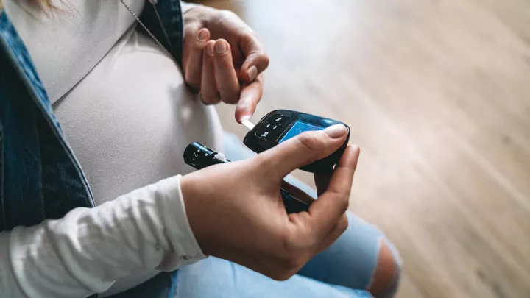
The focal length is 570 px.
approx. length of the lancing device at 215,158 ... 10.7 cm
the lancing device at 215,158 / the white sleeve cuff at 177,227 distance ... 7.8 cm
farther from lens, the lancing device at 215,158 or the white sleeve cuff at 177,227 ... The lancing device
